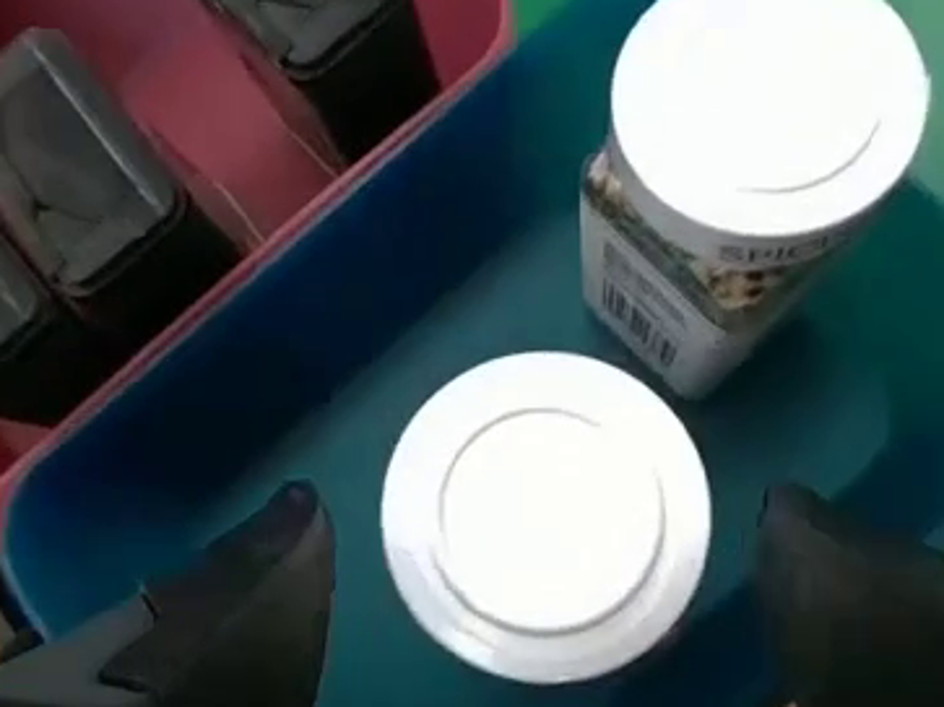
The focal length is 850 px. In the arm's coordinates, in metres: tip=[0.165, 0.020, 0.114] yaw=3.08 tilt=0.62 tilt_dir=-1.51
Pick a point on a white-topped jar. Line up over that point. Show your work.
White-topped jar: pixel (550, 515)
Where the gripper would land: (540, 532)
Offset right in the picture ≈ 0.002 m
Offset up in the picture ≈ 0.002 m
Picture right, in the arm's axes = (cos(yaw), sin(yaw)) = (cos(3.08), sin(3.08)) = (-0.998, 0.062)
Picture up, in the arm's axes = (-sin(yaw), cos(yaw)) = (-0.062, -0.998)
Move = offset right × picture right + offset up × picture up = 0.002 × (-0.998, 0.062) + 0.002 × (-0.062, -0.998) = (-0.002, -0.002) m
Target = tip + move = (0.165, 0.020) + (-0.002, -0.002) = (0.163, 0.018) m
Length of the move = √((-0.002)² + (-0.002)²) = 0.003 m
Lined up already (within 0.02 m)? 0.003 < 0.02, so yes
